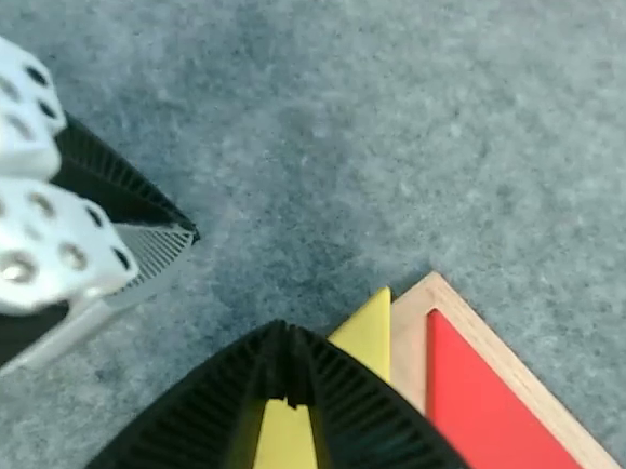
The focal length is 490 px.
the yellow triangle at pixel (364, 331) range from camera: 5.6in
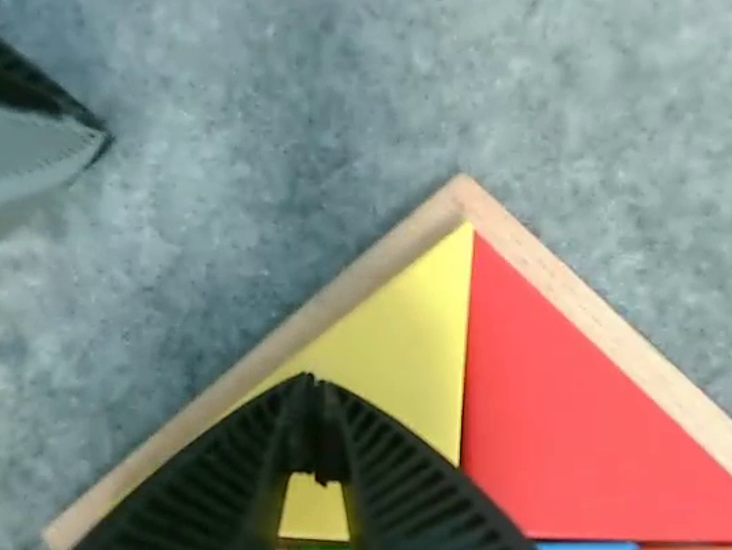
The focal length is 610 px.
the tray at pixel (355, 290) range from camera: 5.5in
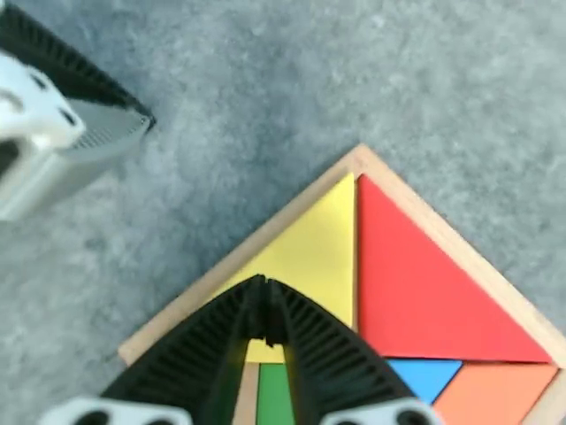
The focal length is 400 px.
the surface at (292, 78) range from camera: 7.1in
